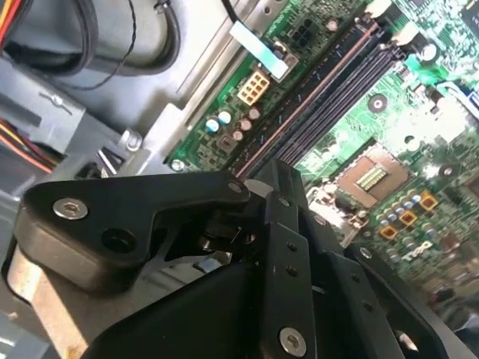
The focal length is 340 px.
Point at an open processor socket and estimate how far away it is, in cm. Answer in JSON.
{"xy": [369, 175], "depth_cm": 23.7}
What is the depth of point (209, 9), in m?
0.195
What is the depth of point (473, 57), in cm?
19.3
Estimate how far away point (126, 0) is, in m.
0.192
